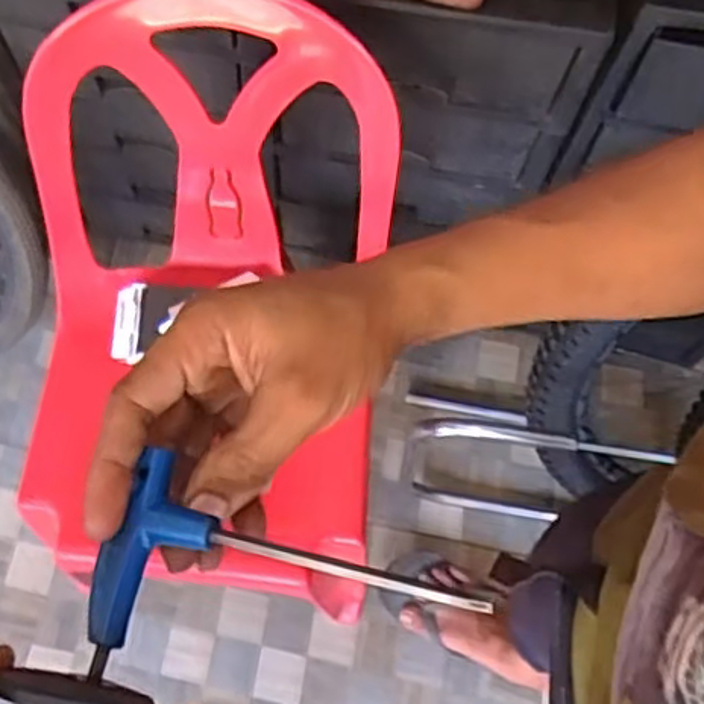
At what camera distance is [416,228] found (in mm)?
1274

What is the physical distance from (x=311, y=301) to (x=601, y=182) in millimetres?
159

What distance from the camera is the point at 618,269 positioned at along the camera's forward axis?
1.362ft

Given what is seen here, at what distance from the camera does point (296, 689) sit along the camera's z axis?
131.8cm

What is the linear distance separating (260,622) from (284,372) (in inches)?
43.44

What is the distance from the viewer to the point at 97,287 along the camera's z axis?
3.408 ft

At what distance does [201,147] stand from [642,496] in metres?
0.607

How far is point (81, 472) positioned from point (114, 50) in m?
0.472

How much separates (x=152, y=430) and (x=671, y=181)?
26.1 cm

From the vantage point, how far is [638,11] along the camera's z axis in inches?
32.80

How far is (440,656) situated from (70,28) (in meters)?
1.013

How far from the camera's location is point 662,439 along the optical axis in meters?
1.458

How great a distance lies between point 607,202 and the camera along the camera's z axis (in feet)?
1.339

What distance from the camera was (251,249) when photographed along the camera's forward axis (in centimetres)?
107.7

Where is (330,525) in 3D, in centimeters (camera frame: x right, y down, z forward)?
(-2.8, 18.2, 99.4)

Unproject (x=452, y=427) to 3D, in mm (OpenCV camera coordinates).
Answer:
(112, 79, 1041)

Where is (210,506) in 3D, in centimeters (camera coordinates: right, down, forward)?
(-5.5, 5.6, 34.2)

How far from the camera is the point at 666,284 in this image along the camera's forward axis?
430 mm
